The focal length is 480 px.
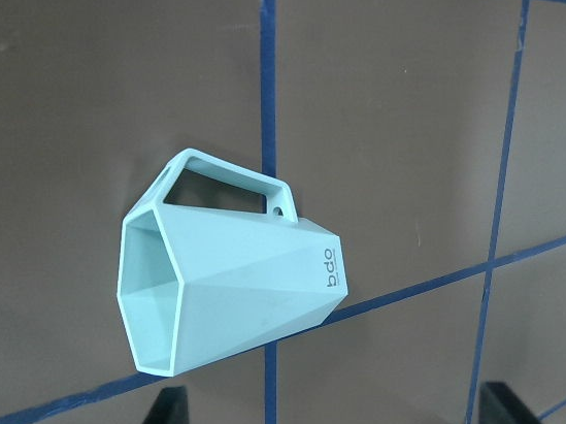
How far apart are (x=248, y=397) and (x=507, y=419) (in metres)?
0.230

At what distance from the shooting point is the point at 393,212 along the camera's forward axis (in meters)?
0.358

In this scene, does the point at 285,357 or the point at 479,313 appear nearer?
the point at 285,357

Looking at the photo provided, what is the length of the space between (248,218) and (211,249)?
34mm

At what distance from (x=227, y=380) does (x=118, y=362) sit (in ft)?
0.249

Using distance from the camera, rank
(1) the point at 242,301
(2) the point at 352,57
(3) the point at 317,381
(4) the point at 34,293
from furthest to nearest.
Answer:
(3) the point at 317,381
(2) the point at 352,57
(4) the point at 34,293
(1) the point at 242,301

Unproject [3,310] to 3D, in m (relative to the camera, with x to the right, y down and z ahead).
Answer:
(-0.133, 0.047, 0.229)

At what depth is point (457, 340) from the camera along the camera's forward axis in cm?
44.8

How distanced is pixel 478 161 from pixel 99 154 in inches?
11.94

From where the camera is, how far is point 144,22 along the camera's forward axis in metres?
0.234

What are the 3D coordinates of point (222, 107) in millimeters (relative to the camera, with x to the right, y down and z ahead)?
(-33, -57, 265)

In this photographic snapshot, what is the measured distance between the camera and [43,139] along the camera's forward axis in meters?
0.222

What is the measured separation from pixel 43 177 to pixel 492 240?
376 millimetres

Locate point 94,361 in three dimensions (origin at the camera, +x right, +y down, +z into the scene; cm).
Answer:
(-10.2, 8.1, 25.9)

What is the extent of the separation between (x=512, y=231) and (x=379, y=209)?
184 millimetres

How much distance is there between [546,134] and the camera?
0.446 metres

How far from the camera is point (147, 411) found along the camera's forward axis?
0.284m

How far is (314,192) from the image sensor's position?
314 mm

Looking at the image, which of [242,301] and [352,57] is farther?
[352,57]

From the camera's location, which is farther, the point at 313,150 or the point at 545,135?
the point at 545,135

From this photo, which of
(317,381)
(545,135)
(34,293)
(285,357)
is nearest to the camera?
(34,293)

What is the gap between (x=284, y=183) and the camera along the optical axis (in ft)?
0.902

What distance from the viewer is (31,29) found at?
209 mm
